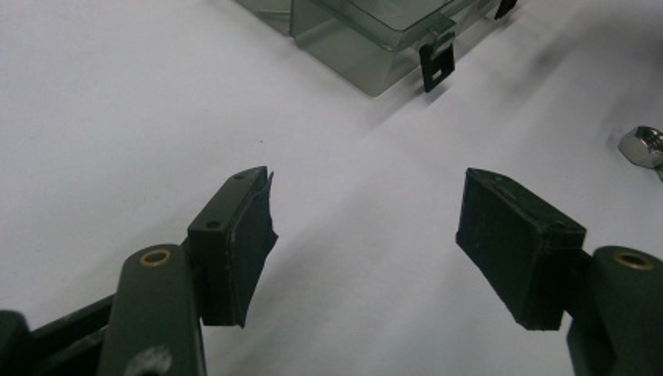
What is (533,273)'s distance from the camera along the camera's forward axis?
6.6 cm

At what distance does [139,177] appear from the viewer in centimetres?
13.8

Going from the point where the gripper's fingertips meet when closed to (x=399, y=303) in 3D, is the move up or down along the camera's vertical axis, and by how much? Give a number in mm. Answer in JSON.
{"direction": "down", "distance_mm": 42}

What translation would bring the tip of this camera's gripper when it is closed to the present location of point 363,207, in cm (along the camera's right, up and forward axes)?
(0.4, -0.6, 3.7)

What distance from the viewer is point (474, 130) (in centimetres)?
18.7

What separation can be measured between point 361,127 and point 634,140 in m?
0.155

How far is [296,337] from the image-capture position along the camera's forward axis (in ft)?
0.383

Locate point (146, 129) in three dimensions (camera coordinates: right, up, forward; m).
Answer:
(-0.083, 0.026, 0.151)

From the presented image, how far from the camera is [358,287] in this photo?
12.9 centimetres

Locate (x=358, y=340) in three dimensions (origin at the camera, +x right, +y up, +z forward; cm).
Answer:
(1.0, -5.4, 11.9)

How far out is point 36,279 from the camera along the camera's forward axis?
11.2 centimetres

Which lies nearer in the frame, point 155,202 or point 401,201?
point 155,202

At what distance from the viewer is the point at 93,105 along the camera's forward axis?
153 millimetres

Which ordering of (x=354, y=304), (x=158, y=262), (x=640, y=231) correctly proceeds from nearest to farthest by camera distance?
(x=158, y=262), (x=354, y=304), (x=640, y=231)

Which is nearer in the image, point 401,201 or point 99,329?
point 99,329

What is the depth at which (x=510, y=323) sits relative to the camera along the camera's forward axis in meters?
0.132

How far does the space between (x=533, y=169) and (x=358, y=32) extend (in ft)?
0.378

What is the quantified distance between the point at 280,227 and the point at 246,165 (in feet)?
0.112

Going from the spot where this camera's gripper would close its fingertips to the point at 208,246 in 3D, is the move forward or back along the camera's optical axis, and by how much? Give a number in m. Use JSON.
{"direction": "back", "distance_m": 0.042}

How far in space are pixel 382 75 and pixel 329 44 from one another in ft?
0.115

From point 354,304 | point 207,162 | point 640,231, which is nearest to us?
point 354,304

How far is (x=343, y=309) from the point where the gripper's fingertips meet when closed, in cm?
4.5

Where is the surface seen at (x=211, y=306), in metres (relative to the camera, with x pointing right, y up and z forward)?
(-0.025, -0.025, 0.072)

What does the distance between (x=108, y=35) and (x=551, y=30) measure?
0.999 feet

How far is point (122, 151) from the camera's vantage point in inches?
5.65

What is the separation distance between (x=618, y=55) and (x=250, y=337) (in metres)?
0.325
